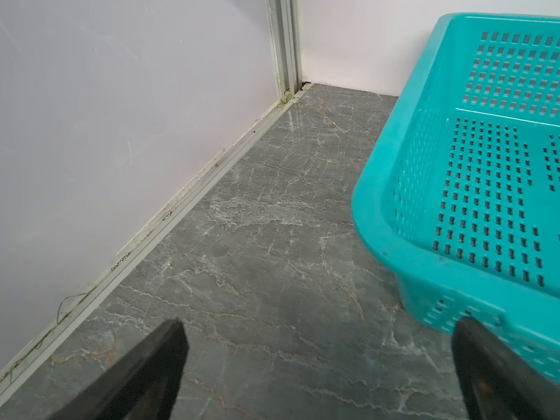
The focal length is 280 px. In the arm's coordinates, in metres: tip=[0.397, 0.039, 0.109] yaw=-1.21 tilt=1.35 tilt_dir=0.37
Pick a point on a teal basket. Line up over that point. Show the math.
Teal basket: at (527, 197)
Spot straight below the gripper: (317, 417)
Gap right in the picture ≈ 0.198 m
Gap up in the picture ≈ 0.144 m
Picture right, in the arm's axes = (cos(yaw), sin(yaw)) = (cos(-1.21), sin(-1.21)) = (0.353, -0.936)
Picture up, in the arm's axes = (-sin(yaw), cos(yaw)) = (0.936, 0.353)
Move = gap right × picture right + gap up × picture up = 0.198 × (0.353, -0.936) + 0.144 × (0.936, 0.353) = (0.205, -0.134) m
Goal = tip + move = (0.397, 0.039) + (0.205, -0.134) = (0.602, -0.095) m
Length of the move = √(0.205² + (-0.134)²) = 0.245 m
Lined up already (within 0.02 m)? 0.245 ≥ 0.02, so no
